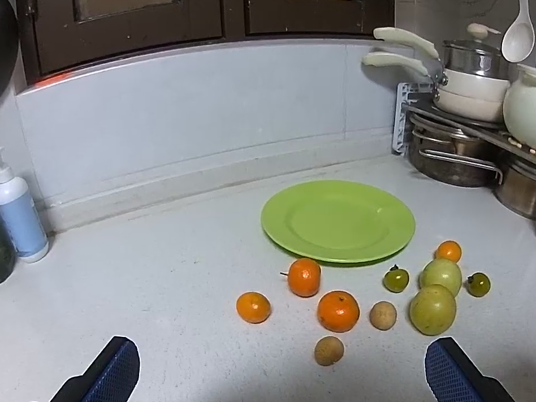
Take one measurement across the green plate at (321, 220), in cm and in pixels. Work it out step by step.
Actual span ≈ 22.3 cm
Edge pixels: (261, 221), (414, 221)
Apparent span = 414 - 261 = 153 px
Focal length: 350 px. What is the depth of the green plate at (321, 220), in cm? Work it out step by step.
Distance from the camera = focal length · actual span / apparent span = 350 · 22.3 / 153 = 51.0 cm
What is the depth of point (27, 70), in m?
0.43
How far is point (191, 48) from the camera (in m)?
0.52
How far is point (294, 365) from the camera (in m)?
0.31
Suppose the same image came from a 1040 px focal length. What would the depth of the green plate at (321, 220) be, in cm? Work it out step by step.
Distance from the camera = focal length · actual span / apparent span = 1040 · 22.3 / 153 = 151.6 cm
